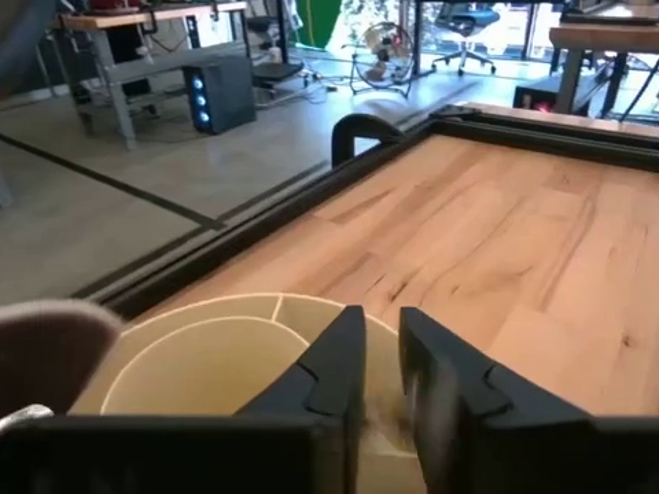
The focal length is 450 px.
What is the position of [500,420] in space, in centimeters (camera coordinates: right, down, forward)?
(2.2, 2.2, 5.6)

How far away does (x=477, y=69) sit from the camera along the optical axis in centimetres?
415.7

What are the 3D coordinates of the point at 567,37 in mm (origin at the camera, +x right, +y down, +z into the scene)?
(817, -719, 1494)

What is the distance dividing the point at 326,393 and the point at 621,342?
296 mm

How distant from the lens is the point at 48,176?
286.0 cm

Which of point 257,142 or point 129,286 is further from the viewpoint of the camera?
point 257,142

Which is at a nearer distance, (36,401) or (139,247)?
(36,401)

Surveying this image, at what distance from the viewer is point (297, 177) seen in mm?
2585

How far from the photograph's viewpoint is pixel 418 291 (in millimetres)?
343

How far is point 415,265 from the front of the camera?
37.4 cm

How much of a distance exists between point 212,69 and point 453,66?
7.674 feet

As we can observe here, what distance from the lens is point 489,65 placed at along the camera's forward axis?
398.0cm

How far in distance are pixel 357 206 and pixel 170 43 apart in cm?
371.8

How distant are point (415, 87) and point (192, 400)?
13.309 ft

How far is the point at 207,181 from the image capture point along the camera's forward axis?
2616mm

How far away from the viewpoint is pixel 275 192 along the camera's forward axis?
95.55 inches

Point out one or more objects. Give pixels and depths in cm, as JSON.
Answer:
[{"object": "cup", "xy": [203, 360], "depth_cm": 14.8}]

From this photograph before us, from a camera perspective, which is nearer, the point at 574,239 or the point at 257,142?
the point at 574,239
